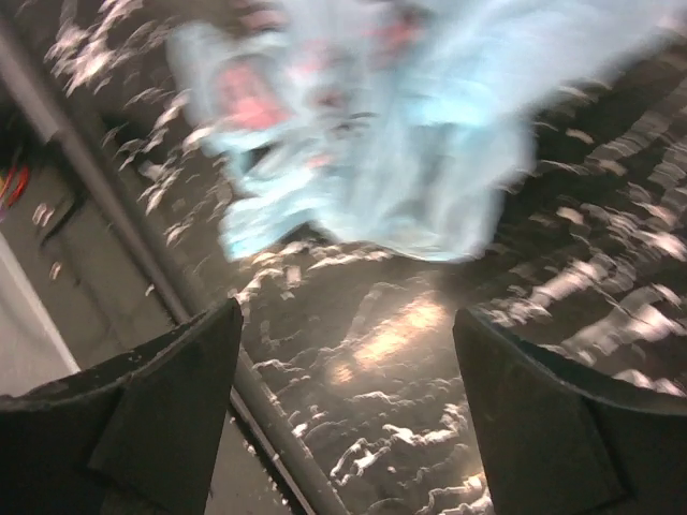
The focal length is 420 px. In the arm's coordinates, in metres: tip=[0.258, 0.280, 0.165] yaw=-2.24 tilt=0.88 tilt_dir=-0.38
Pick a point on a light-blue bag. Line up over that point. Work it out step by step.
Light-blue bag: at (392, 140)
Spot straight below the gripper: (415, 280)
Offset right in the image ≈ -0.005 m
Offset up in the image ≈ 0.087 m
Image right, in the arm's axes = (cos(yaw), sin(yaw)) = (cos(-2.24), sin(-2.24)) = (-0.620, -0.784)
Image up, in the arm's axes = (-sin(yaw), cos(yaw)) = (0.784, -0.620)
Move = offset right × image right + offset up × image up = -0.005 × (-0.620, -0.784) + 0.087 × (0.784, -0.620) = (0.071, -0.050) m
New position = tip + move = (0.258, 0.280) + (0.071, -0.050) = (0.329, 0.230) m
Length of the move = √(0.071² + (-0.050)²) = 0.087 m
Lined up before the move (within 0.02 m)? 0.087 ≥ 0.02, so no
